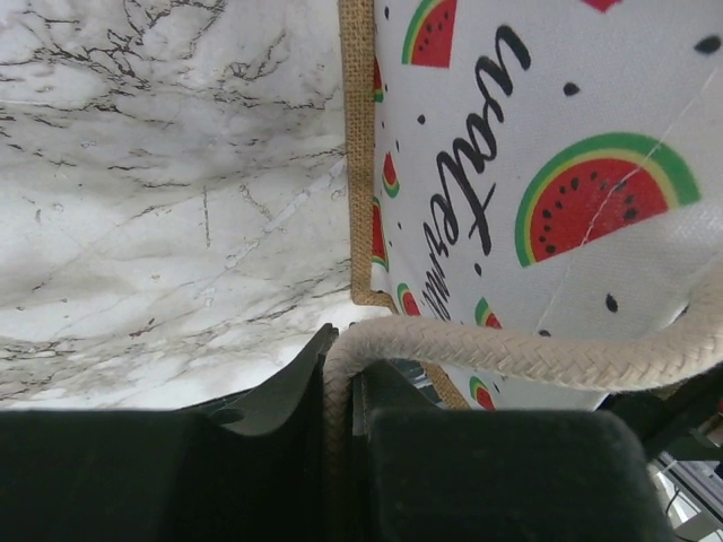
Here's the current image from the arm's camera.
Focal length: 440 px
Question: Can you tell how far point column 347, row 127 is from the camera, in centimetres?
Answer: Depth: 20.0 centimetres.

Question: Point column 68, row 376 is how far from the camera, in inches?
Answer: 8.3 inches or so.

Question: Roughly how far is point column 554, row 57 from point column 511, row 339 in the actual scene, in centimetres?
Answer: Best guess: 6.8 centimetres.

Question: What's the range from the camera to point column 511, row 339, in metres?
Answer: The depth is 0.086 metres.

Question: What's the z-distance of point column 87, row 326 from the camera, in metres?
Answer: About 0.199 metres from the camera.

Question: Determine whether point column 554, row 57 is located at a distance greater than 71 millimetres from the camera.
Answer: Yes

